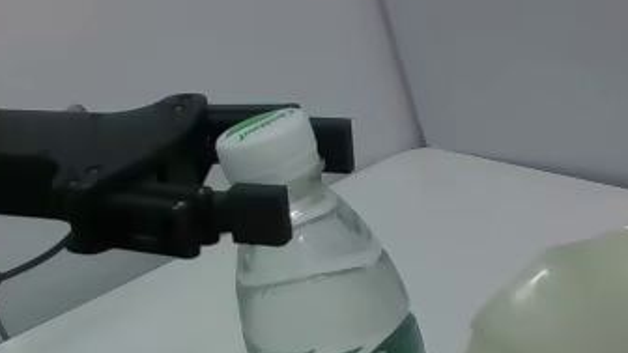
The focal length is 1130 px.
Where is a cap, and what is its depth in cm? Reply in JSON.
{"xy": [268, 150], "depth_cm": 35.4}
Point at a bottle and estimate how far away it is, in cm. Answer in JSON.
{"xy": [331, 333], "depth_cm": 37.2}
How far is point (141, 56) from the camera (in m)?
0.807
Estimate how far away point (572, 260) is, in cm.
48.8
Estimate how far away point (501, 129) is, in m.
0.767
